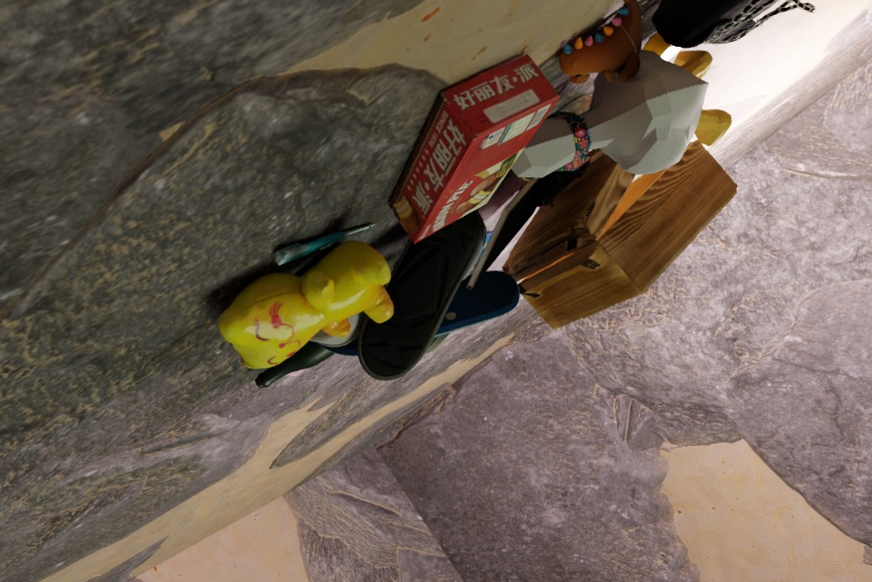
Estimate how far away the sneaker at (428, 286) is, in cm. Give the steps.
Edge pixels: (473, 212), (383, 380)
True size parallel to the image plane ~ 25.6 cm
Size in pixels = sqrt((473 - 383)**2 + (380 - 212)**2) = 191 px
Focal length ~ 910 px
Depth = focal length * true size / size in pixels = 910 * 25.6 / 191 = 122.0 cm
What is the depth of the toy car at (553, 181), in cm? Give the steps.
Edge pixels: (537, 206), (588, 160)
True size parallel to the image plane ~ 10.0 cm
Size in pixels = sqrt((588 - 537)**2 + (206 - 160)**2) = 69 px
Depth = focal length * true size / size in pixels = 910 * 10.0 / 69 = 131.9 cm
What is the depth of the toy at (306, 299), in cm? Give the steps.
Edge pixels: (223, 338), (391, 270)
True size parallel to the image plane ~ 20.2 cm
Size in pixels = sqrt((391 - 223)**2 + (338 - 270)**2) = 181 px
Depth = focal length * true size / size in pixels = 910 * 20.2 / 181 = 101.6 cm
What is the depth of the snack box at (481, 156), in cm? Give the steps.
Edge pixels: (528, 55), (405, 231)
True size parallel to the image plane ~ 23.0 cm
Size in pixels = sqrt((528 - 405)**2 + (231 - 55)**2) = 215 px
Depth = focal length * true size / size in pixels = 910 * 23.0 / 215 = 97.3 cm
